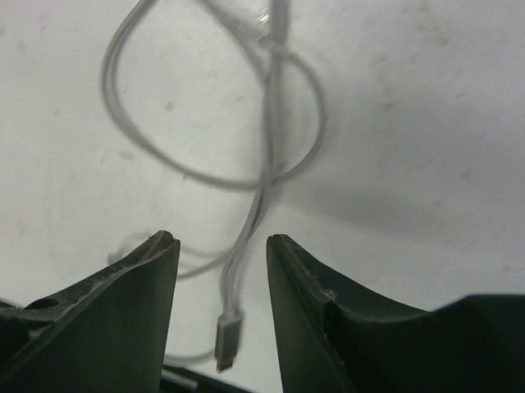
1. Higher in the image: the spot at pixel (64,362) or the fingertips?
the fingertips
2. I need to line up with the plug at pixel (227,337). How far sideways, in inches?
0.1 right
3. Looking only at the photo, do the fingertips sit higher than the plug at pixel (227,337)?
yes
